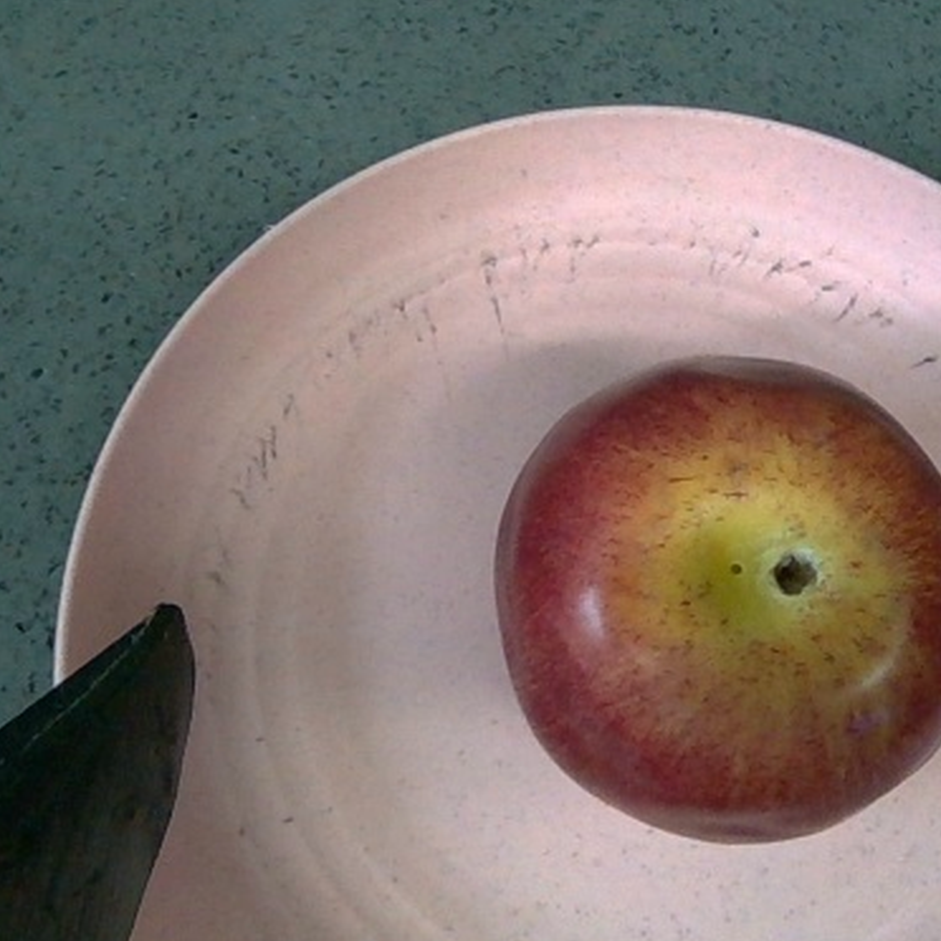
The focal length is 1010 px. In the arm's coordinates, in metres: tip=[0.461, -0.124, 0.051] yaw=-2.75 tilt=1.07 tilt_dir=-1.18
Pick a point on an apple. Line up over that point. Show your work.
Apple: pixel (737, 575)
Where the gripper would land: (526, 831)
Offset right in the picture ≈ 0.024 m
Offset up in the picture ≈ 0.022 m
Picture right, in the arm's axes = (cos(yaw), sin(yaw)) = (cos(-2.75), sin(-2.75)) = (-0.924, -0.382)
Picture up, in the arm's axes = (-sin(yaw), cos(yaw)) = (0.382, -0.924)
Move = offset right × picture right + offset up × picture up = 0.024 × (-0.924, -0.382) + 0.022 × (0.382, -0.924) = (-0.014, -0.029) m
Goal = tip + move = (0.461, -0.124) + (-0.014, -0.029) = (0.447, -0.153) m
Distance to move = √((-0.014)² + (-0.029)²) = 0.032 m
Already lined up (within 0.02 m)? 0.032 ≥ 0.02, so no
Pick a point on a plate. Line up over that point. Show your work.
Plate: pixel (383, 858)
Where the gripper would land: (526, 831)
Offset right in the picture ≈ -0.027 m
Offset up in the picture ≈ -0.005 m
Picture right, in the arm's axes = (cos(yaw), sin(yaw)) = (cos(-2.75), sin(-2.75)) = (-0.924, -0.382)
Picture up, in the arm's axes = (-sin(yaw), cos(yaw)) = (0.382, -0.924)
Move = offset right × picture right + offset up × picture up = -0.027 × (-0.924, -0.382) + (-0.005) × (0.382, -0.924) = (0.023, 0.015) m
Goal = tip + move = (0.461, -0.124) + (0.023, 0.015) = (0.484, -0.109) m
Distance to move = √(0.023² + 0.015²) = 0.027 m
Already lined up (within 0.02 m)? 0.027 ≥ 0.02, so no
